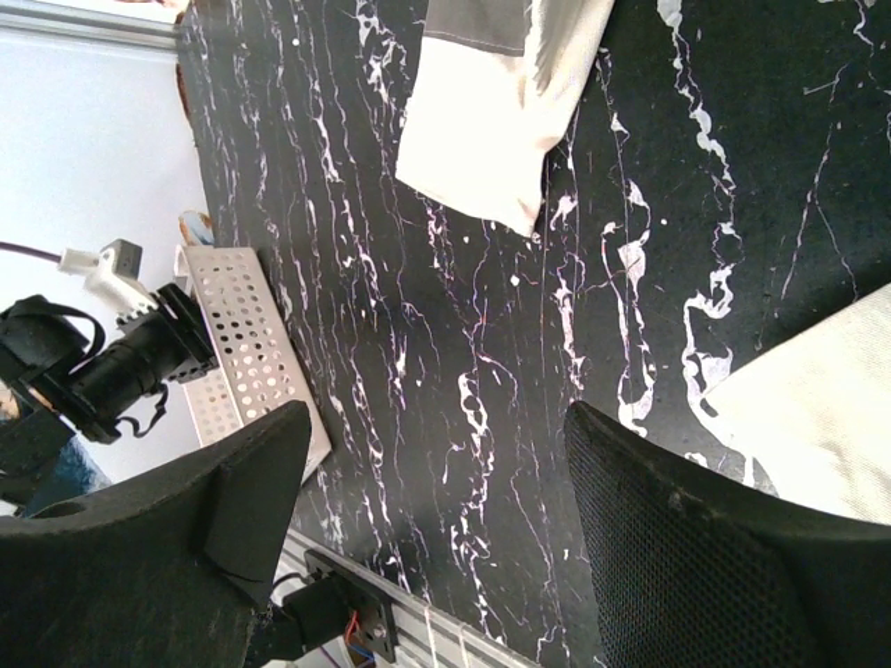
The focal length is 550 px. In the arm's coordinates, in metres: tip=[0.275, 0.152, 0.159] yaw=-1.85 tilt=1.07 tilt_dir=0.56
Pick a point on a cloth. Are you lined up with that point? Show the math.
Cloth: at (506, 63)
Spot straight below the gripper: (711, 340)
Error right in the image ≈ -0.113 m
Error up in the image ≈ 0.127 m
Image right, in the arm's axes = (cos(yaw), sin(yaw)) = (cos(-1.85), sin(-1.85)) = (-0.276, -0.961)
Image up, in the arm's axes = (-sin(yaw), cos(yaw)) = (0.961, -0.276)
Move = error right * image right + error up * image up = -0.113 * (-0.276, -0.961) + 0.127 * (0.961, -0.276) = (0.153, 0.074) m
Goal = tip + move = (0.275, 0.152) + (0.153, 0.074) = (0.428, 0.226) m
Distance to move = sqrt(0.153^2 + 0.074^2) = 0.170 m
Lined up (within 0.02 m)? 0.170 >= 0.02, so no
